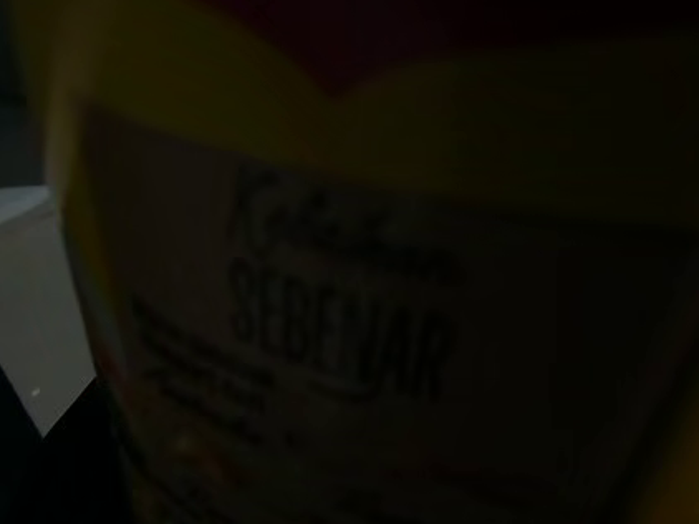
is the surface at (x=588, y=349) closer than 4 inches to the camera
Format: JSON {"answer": true}
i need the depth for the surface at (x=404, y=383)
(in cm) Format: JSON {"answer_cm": 6.2}
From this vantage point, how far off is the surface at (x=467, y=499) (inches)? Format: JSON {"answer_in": 2.7}
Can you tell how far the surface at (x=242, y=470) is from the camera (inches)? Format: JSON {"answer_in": 2.8}
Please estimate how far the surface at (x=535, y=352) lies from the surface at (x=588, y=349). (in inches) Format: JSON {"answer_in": 0.2}
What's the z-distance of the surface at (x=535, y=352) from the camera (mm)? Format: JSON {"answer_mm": 60}
